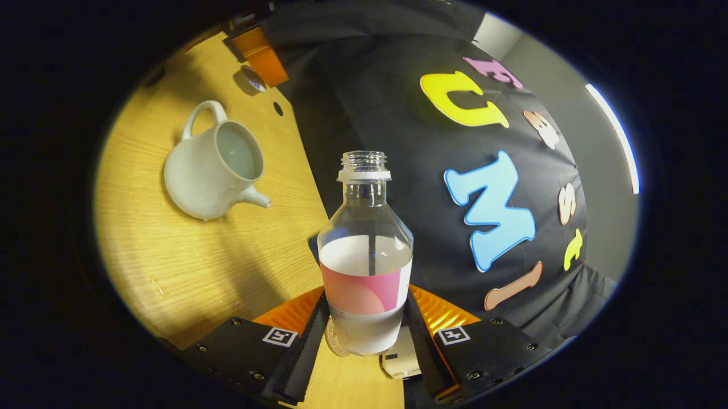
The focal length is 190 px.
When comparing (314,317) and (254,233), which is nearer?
(314,317)

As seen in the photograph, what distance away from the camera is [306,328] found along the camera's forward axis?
0.072 meters

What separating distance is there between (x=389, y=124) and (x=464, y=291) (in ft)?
2.163

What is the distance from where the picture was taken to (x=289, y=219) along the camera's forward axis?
0.303 metres

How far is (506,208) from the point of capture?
0.469m

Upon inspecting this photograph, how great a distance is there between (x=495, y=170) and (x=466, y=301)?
527mm

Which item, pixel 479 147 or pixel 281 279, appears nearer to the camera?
pixel 281 279

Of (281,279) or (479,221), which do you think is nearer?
(281,279)

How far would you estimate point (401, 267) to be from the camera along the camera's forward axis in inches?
3.56

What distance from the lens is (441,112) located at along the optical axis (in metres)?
0.446

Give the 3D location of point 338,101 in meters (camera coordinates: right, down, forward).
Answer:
(-0.083, -0.386, 0.469)

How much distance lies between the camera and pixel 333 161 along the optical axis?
481 millimetres

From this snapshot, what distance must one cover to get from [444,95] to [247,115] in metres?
0.572

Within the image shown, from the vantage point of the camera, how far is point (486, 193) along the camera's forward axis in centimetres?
46.7

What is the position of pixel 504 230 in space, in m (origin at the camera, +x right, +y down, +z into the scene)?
(0.475, 0.084, 0.472)

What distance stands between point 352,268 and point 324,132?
505 millimetres

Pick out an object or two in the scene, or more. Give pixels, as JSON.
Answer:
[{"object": "water bottle", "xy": [365, 255]}]

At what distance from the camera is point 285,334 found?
5.9 cm
